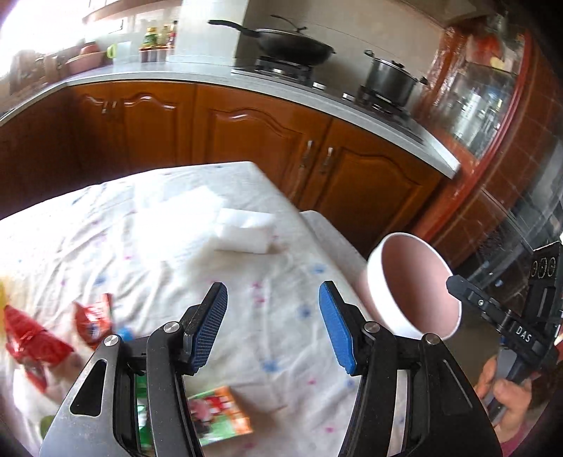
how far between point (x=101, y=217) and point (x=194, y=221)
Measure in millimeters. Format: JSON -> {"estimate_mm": 142}
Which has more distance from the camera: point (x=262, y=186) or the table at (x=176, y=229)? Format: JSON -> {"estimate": "point (x=262, y=186)"}
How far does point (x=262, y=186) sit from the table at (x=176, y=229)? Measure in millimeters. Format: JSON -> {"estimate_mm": 152}
